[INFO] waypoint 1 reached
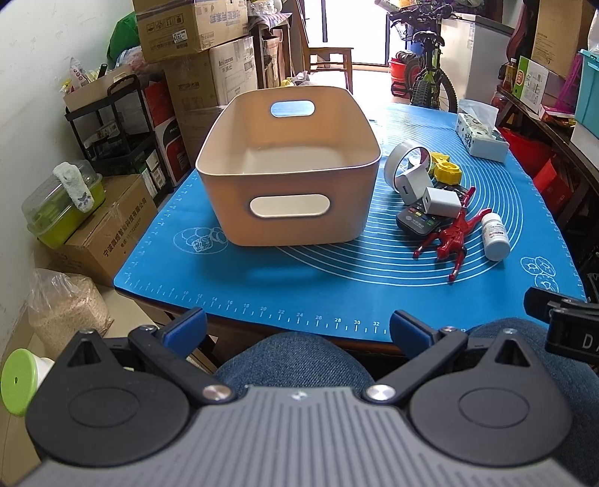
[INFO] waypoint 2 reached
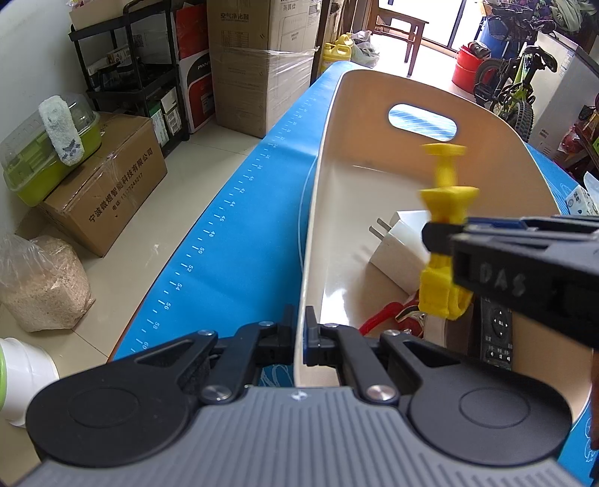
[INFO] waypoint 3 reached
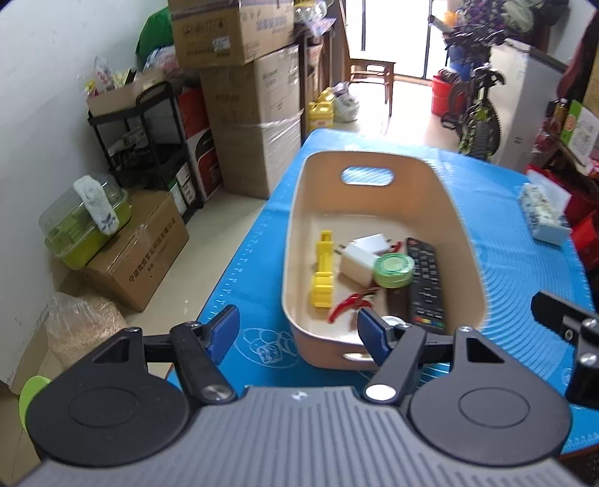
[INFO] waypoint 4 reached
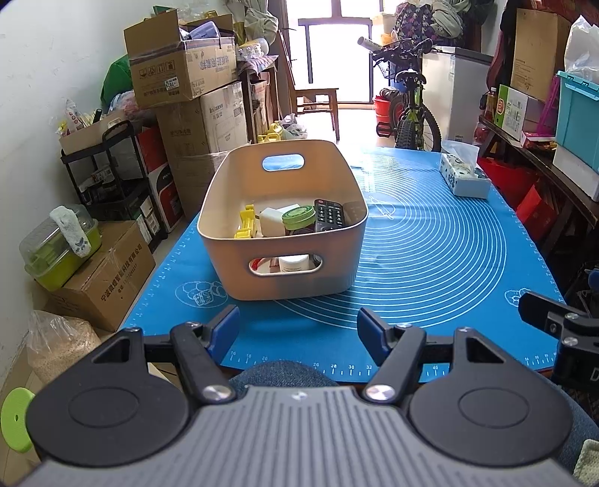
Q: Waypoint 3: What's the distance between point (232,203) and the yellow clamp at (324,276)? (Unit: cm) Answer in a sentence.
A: A straight line from point (232,203) to the yellow clamp at (324,276) would be 97.7 centimetres long.
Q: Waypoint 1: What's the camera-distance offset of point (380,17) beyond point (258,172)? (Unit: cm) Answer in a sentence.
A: Relative to the camera, point (380,17) is deeper than point (258,172) by 179.3 centimetres.
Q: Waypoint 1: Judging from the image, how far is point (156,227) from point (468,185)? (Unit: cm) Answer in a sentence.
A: The actual distance between point (156,227) and point (468,185) is close to 52.2 centimetres.
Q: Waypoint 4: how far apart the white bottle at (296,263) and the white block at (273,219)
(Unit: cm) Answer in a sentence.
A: distance from the white bottle at (296,263) to the white block at (273,219) is roughly 10.8 centimetres
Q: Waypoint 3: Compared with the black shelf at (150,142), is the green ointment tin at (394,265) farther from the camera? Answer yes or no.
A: No
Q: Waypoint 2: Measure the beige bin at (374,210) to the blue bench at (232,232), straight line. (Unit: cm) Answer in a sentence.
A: Taking depth into account, the beige bin at (374,210) and the blue bench at (232,232) are 14.6 centimetres apart.
